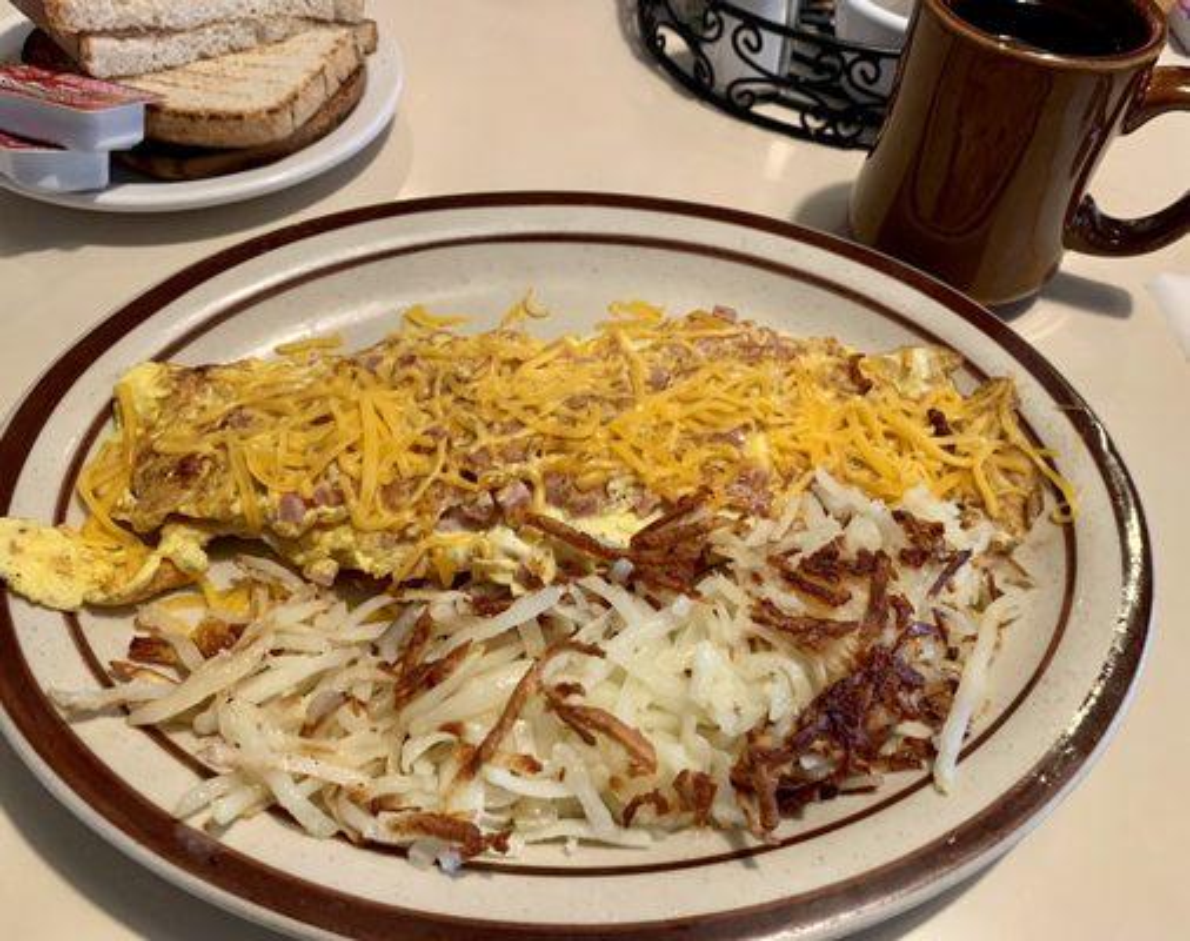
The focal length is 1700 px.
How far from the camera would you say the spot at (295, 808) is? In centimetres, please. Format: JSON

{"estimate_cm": 40.3}

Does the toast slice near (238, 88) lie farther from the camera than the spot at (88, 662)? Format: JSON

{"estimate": true}

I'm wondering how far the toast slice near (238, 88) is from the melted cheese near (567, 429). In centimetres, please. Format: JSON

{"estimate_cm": 19.8}

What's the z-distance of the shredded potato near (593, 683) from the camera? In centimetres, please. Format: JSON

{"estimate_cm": 42.5}

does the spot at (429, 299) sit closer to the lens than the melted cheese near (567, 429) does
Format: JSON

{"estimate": false}

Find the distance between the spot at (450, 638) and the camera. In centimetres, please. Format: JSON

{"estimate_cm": 43.4}

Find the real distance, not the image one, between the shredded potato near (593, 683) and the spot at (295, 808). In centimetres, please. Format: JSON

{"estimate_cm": 7.9}

